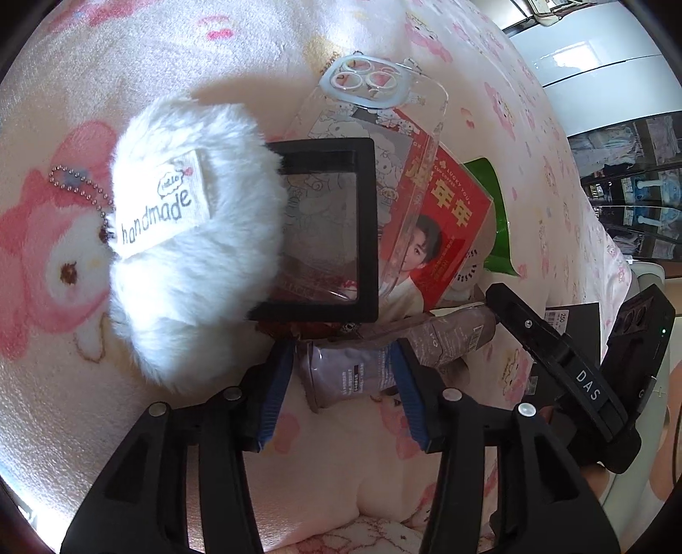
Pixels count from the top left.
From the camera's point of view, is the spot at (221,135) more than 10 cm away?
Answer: Nope
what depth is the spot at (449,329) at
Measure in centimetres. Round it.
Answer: 14 cm
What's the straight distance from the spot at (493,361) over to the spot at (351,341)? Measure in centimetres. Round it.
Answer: 18 cm
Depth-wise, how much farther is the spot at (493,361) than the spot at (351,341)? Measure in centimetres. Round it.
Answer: 9 cm
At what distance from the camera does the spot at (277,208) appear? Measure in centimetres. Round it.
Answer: 6 cm
